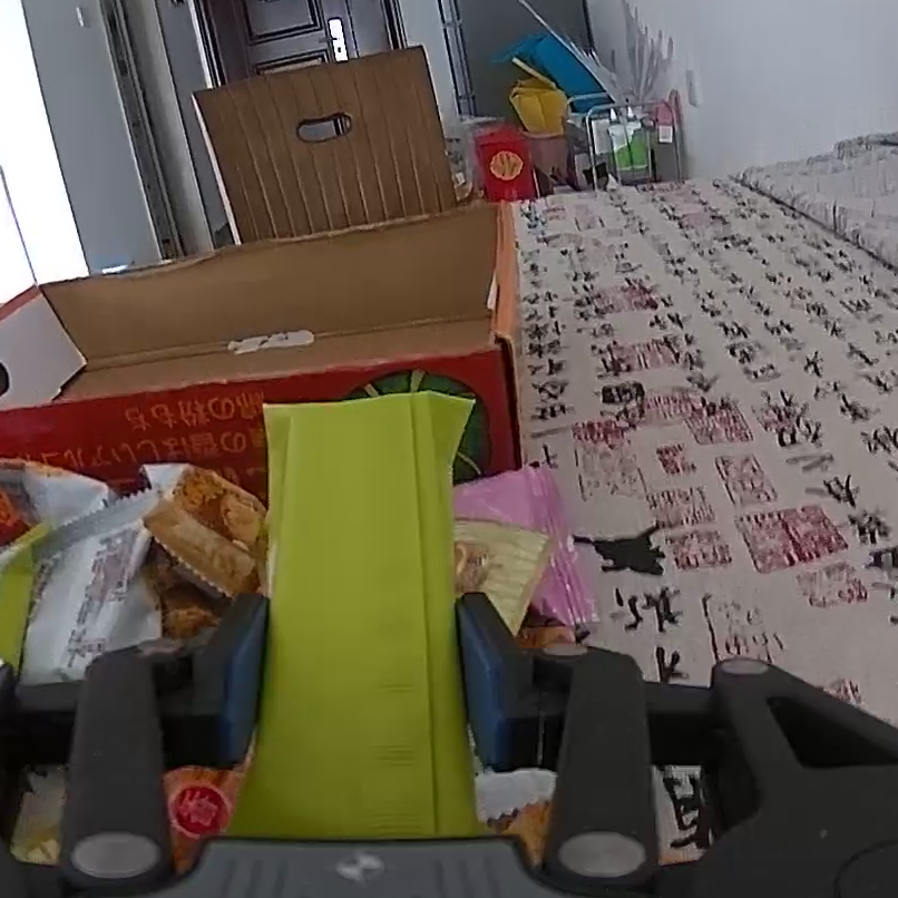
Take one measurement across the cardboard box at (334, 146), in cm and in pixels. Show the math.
True size ~ 36.9 cm
Endpoints: (217, 169), (440, 126)
Size in pixels = sqrt((440 - 217)**2 + (169 - 126)**2) = 227 px
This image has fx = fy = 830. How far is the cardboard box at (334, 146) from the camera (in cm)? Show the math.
Distance = focal length * true size / size in pixels = 830 * 36.9 / 227 = 134.9 cm
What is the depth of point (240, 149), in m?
1.272
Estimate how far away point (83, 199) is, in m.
2.912
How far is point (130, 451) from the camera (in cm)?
31.6
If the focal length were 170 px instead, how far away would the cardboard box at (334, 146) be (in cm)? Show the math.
Distance = focal length * true size / size in pixels = 170 * 36.9 / 227 = 27.6 cm
